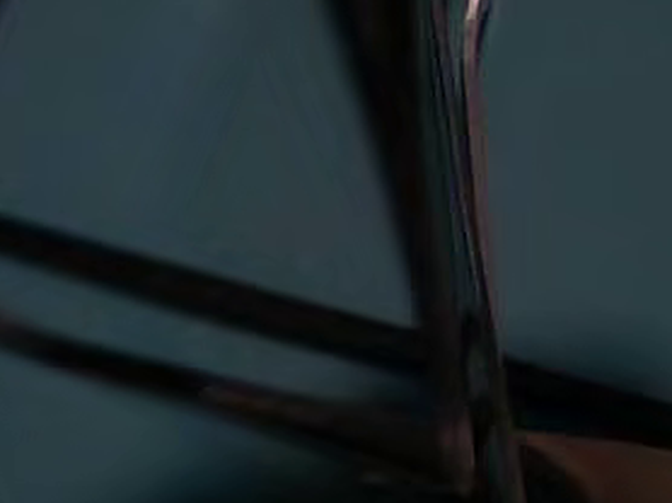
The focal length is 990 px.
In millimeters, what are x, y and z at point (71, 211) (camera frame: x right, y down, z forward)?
(-45, -6, 173)

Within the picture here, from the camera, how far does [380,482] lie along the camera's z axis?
0.122 m

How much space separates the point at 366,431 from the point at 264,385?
0.059 ft

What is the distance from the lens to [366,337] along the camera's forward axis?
138 millimetres

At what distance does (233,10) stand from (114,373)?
6.7cm

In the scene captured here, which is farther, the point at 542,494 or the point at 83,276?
the point at 83,276

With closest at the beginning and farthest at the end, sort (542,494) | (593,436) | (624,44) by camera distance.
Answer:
(542,494) → (593,436) → (624,44)

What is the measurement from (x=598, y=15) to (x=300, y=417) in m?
0.071

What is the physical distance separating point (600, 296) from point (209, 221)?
0.067 metres

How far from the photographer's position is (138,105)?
0.182 metres

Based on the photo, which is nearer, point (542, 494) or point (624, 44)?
point (542, 494)

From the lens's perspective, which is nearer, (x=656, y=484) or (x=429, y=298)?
(x=656, y=484)

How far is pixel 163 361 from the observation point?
5.72 inches

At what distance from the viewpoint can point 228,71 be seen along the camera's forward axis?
0.173 meters

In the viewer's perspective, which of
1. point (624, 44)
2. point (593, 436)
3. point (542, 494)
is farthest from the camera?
point (624, 44)

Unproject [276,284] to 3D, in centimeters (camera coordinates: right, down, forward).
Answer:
(-0.9, 0.5, 14.9)

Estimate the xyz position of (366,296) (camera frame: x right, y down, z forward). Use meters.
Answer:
(0.004, 0.007, 0.142)

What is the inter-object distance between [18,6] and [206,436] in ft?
0.325

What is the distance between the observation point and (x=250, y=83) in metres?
0.170

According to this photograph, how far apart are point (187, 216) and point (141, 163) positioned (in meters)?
0.017

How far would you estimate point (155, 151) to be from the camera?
176mm

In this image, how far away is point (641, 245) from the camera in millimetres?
126

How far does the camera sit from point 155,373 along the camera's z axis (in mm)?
144
